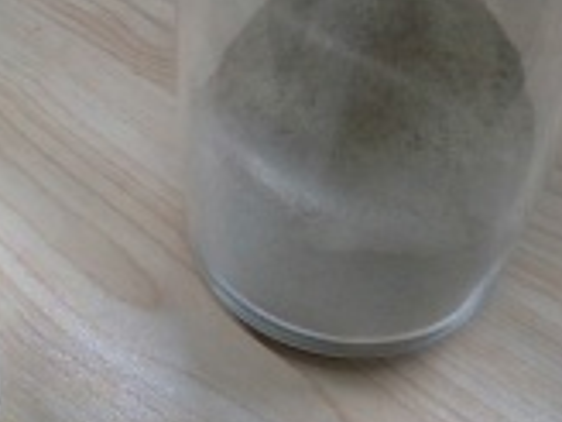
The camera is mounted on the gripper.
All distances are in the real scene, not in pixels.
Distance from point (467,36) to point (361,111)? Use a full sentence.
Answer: Measured in 3D, the distance from point (361,111) to point (467,36) is 0.6 inches.
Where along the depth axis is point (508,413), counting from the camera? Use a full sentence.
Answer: The distance from the camera to point (508,413) comes out to 4.5 inches.
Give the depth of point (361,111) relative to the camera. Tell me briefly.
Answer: Looking through the camera, point (361,111) is about 3.2 inches away.
